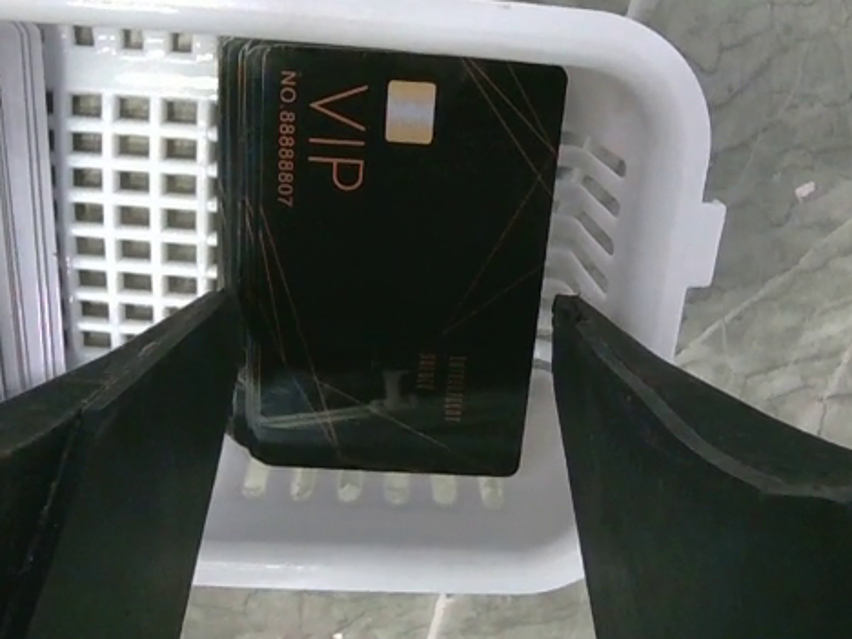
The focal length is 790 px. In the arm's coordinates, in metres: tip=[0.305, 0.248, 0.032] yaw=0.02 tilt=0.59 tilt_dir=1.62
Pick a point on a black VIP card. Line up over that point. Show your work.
Black VIP card: pixel (386, 150)
Going straight down, the gripper lands at: (389, 310)
Error right in the image ≈ 0.000 m
Error up in the image ≈ 0.030 m
Image right, in the arm's axes = (cos(yaw), sin(yaw)) = (cos(0.02), sin(0.02)) = (1.000, 0.020)
Image up, in the arm's axes = (-sin(yaw), cos(yaw)) = (-0.020, 1.000)
Move = error right × image right + error up × image up = 0.000 × (1.000, 0.020) + 0.030 × (-0.020, 1.000) = (-0.001, 0.030) m
Goal = tip + move = (0.305, 0.248) + (-0.001, 0.030) = (0.304, 0.278) m
Length of the move = √((-0.001)² + 0.030²) = 0.030 m
Lined up to begin with (within 0.02 m)? 0.030 ≥ 0.02, so no
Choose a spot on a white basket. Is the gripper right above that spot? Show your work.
White basket: pixel (312, 528)
Going straight down, the gripper lands at: (389, 310)
Error right in the image ≈ -0.015 m
Error up in the image ≈ -0.040 m
Image right, in the arm's axes = (cos(yaw), sin(yaw)) = (cos(0.02), sin(0.02)) = (1.000, 0.020)
Image up, in the arm's axes = (-sin(yaw), cos(yaw)) = (-0.020, 1.000)
Move = error right × image right + error up × image up = -0.015 × (1.000, 0.020) + (-0.040) × (-0.020, 1.000) = (-0.014, -0.040) m
Goal = tip + move = (0.305, 0.248) + (-0.014, -0.040) = (0.291, 0.208) m
Length of the move = √((-0.014)² + (-0.040)²) = 0.042 m
Lined up (within 0.02 m)? 0.042 ≥ 0.02, so no
